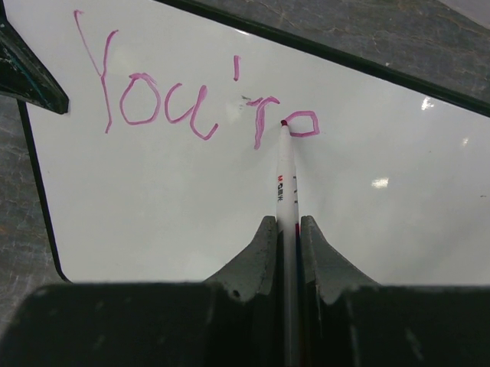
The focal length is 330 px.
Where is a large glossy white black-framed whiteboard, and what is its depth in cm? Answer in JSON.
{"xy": [450, 199], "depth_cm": 19.1}
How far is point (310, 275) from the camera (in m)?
0.08
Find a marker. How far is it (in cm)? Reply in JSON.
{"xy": [285, 198], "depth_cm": 14.7}
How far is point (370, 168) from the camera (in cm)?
19.2
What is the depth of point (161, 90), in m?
0.20
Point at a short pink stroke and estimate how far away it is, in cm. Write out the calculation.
Location: (139, 76)
Opposite edges: (140, 73), (140, 124)
Span in the image = 124 - 73 = 51 px
Actual span ≈ 3.2 cm
Distance from the camera = focal length * actual span / span in the image = 330 * 3.2 / 51 = 20.7 cm
